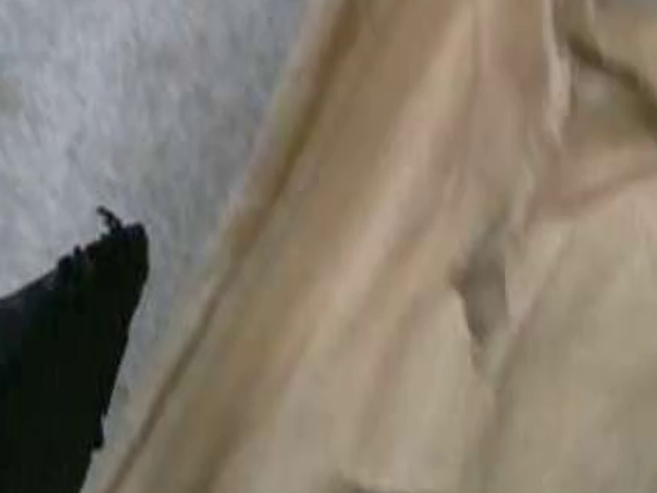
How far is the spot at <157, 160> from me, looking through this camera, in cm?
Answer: approx. 22.3 centimeters
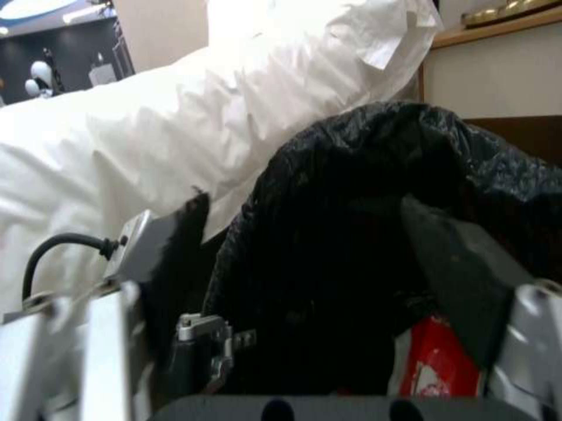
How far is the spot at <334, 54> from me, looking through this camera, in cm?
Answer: approx. 65.5 centimeters
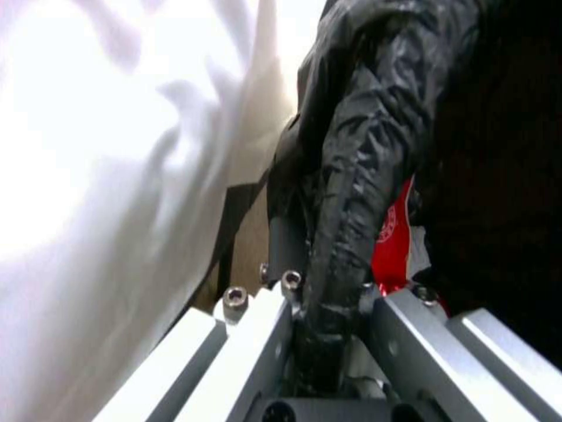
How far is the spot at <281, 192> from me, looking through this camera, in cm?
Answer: approx. 13.4 centimeters
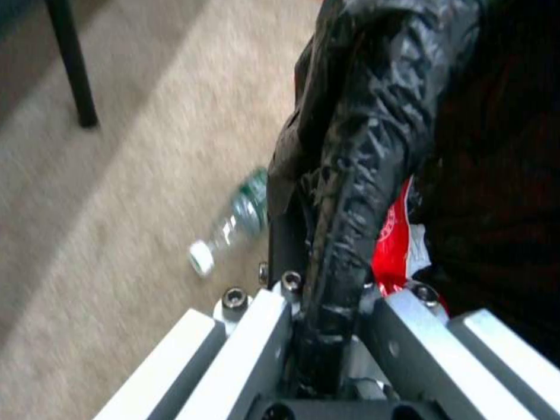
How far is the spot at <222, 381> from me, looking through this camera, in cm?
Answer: approx. 6.8 centimeters
